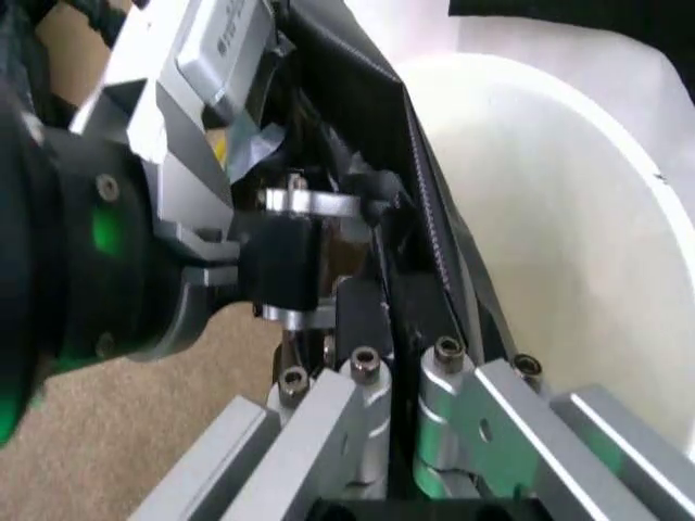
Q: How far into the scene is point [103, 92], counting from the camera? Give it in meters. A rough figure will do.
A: 0.12 m.
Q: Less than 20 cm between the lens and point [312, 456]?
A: Yes.
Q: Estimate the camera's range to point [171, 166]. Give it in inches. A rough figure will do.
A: 4 in.
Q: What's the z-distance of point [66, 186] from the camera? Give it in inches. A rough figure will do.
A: 3 in.
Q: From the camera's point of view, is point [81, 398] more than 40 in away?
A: No.
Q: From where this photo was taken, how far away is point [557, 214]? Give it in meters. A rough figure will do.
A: 0.29 m.
